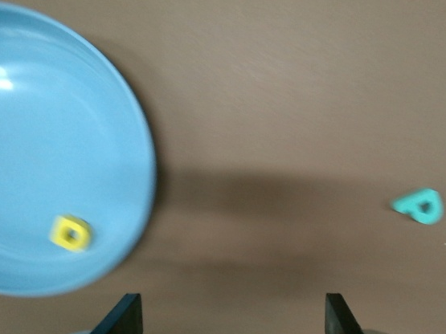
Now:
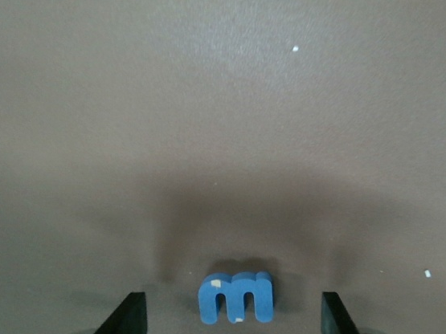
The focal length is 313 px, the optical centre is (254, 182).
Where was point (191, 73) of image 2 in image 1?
[397, 269]
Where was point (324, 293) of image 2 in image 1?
on the gripper
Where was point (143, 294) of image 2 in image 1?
on the gripper
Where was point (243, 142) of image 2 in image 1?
[429, 296]
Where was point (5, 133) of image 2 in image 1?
[296, 320]
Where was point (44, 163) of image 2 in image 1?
[319, 330]
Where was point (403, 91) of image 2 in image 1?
out of view
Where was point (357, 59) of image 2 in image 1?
out of view
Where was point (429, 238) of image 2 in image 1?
out of view
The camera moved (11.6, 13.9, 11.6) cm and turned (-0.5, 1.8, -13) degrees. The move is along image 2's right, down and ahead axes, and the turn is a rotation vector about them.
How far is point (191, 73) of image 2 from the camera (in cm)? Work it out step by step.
Match in image 1: (397, 269)
Lens distortion: small
Without the rotation = (397, 269) rotated by (0.5, -1.8, 13) degrees = (363, 293)
Parallax in y = 293 - 73 = 220 px
Pixels from centre = 293 - 182 = 111 px
Depth = (focal length × move down - pixels from centre × move ahead) / parallax = (313 × 13.9 - 111 × 11.6) / 220 = (4350.7 - 1287.6) / 220 = 3063.1 / 220 = 13.9 cm
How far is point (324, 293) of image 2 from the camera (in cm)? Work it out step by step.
Match in image 1: it moves with the camera, so can't triangulate
Estimated depth ≈ 14.5 cm
